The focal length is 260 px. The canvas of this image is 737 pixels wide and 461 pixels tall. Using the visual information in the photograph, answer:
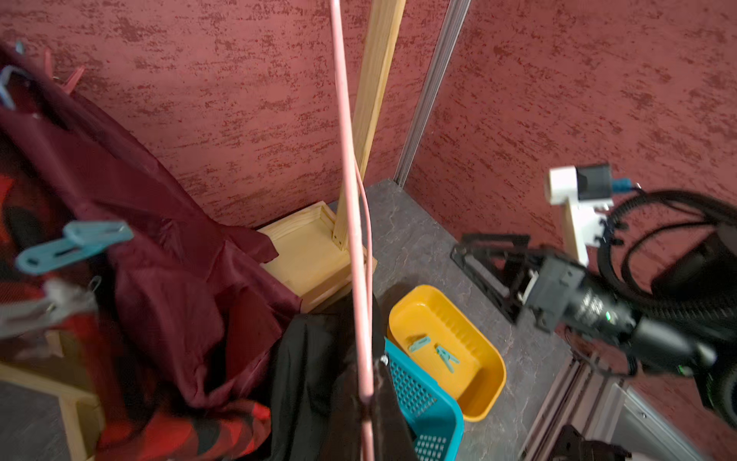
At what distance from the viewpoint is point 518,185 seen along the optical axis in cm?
66.5

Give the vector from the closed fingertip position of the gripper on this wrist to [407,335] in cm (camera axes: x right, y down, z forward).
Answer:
(9.7, 18.0, 50.0)

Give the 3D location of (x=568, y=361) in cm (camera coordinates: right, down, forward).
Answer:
(50.4, 30.9, 64.0)

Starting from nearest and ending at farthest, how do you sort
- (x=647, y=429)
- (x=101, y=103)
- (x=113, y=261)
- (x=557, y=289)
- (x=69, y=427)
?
(x=113, y=261) < (x=557, y=289) < (x=101, y=103) < (x=69, y=427) < (x=647, y=429)

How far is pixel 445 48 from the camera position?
66.6cm

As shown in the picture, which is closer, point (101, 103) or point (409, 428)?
point (101, 103)

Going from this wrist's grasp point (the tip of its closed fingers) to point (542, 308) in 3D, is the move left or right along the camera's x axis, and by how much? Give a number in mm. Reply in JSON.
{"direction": "right", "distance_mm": 151}

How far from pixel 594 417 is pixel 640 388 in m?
0.160

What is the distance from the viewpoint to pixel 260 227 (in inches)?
27.03

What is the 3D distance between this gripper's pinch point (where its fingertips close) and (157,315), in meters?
0.145

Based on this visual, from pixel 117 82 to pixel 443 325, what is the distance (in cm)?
71.2

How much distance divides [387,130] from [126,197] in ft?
2.213

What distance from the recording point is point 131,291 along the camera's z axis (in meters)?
0.159

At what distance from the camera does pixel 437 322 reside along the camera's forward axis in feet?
2.065

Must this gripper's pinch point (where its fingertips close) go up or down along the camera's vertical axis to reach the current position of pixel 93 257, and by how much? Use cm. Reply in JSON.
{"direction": "up", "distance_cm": 3.4}

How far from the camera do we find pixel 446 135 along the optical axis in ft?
2.541

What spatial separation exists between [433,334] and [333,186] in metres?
0.460

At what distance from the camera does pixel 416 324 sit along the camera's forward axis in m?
0.618

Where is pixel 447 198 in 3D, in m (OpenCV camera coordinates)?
(0.271, -0.092, 0.853)

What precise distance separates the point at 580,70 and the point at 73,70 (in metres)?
0.797

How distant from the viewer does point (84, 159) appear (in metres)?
0.169

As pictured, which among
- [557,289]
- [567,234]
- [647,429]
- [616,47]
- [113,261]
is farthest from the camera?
[647,429]

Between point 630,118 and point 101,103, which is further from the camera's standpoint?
point 630,118

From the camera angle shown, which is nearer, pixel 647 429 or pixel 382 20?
pixel 382 20

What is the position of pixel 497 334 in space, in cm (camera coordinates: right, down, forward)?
(33.1, 24.7, 64.8)

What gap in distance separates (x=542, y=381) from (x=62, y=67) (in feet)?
3.148

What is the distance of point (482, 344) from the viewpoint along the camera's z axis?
56.8cm
